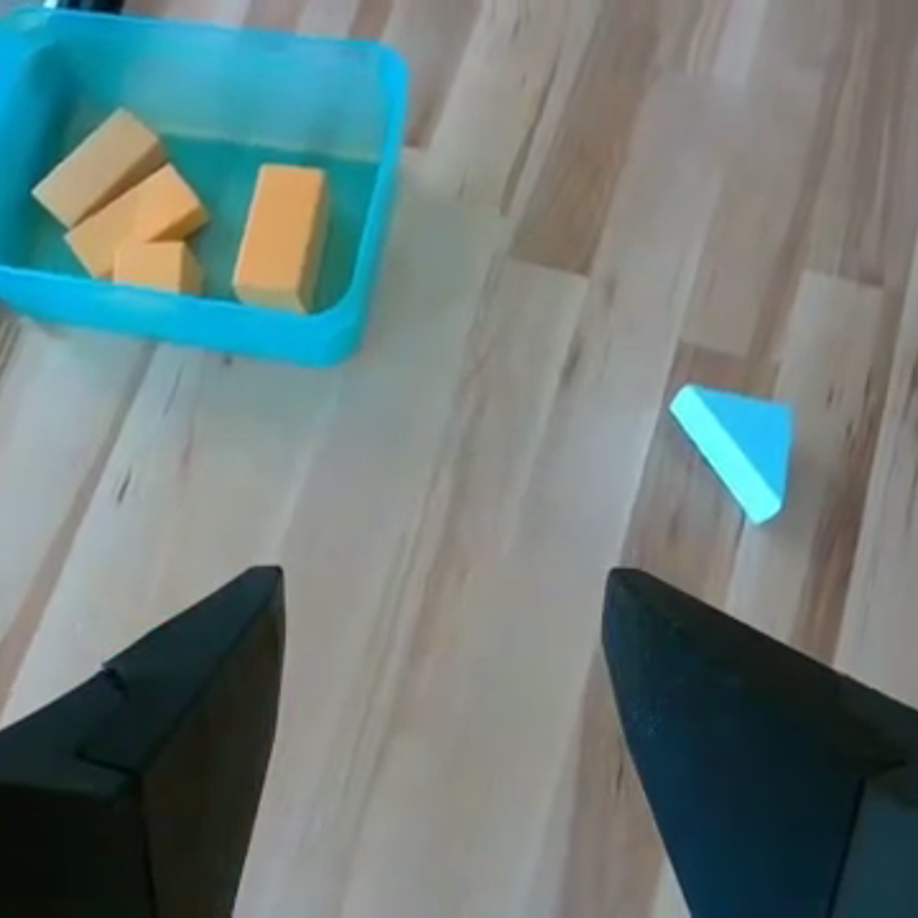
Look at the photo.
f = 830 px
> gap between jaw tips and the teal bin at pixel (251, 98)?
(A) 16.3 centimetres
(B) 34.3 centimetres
(B) 34.3 centimetres
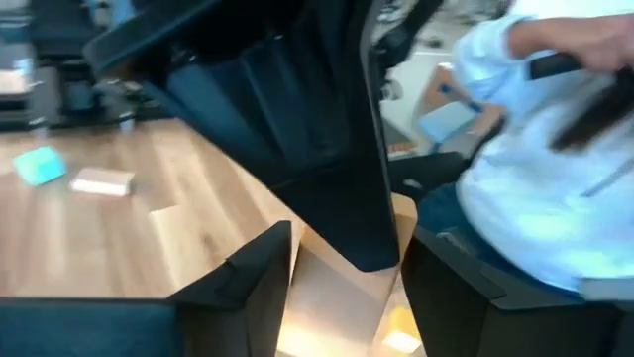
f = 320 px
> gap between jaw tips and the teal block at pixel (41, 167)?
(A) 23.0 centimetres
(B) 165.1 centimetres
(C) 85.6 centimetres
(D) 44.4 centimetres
(D) 44.4 centimetres
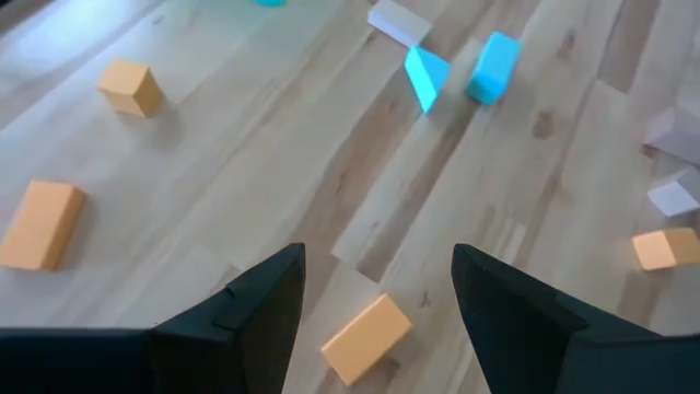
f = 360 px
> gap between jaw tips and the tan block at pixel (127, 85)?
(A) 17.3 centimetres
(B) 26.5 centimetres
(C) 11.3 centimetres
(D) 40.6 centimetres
(B) 26.5 centimetres
